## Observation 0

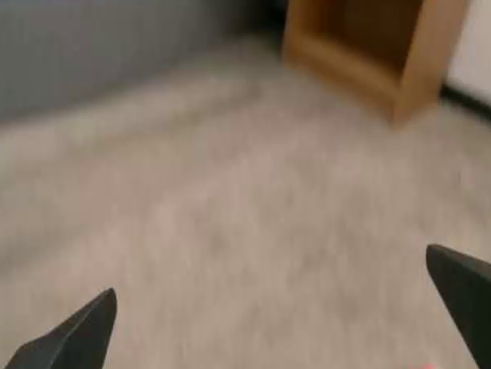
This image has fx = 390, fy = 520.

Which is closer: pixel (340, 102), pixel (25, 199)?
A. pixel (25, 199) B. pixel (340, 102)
A
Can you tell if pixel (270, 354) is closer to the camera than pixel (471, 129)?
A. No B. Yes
B
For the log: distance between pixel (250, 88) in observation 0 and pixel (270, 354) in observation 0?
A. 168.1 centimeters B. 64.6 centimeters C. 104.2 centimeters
B
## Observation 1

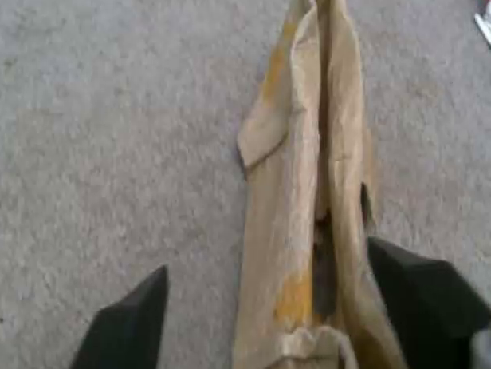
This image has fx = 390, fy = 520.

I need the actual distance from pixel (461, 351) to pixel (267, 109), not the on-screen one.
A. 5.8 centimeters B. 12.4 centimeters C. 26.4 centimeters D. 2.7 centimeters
B
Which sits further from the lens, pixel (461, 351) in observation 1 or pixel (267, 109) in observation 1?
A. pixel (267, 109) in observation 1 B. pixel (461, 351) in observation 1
A
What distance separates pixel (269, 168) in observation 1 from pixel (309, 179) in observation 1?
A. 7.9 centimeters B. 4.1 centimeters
B
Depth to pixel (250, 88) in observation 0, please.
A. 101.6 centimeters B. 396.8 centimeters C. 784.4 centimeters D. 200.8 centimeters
A
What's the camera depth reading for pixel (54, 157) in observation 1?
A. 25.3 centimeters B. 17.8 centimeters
B
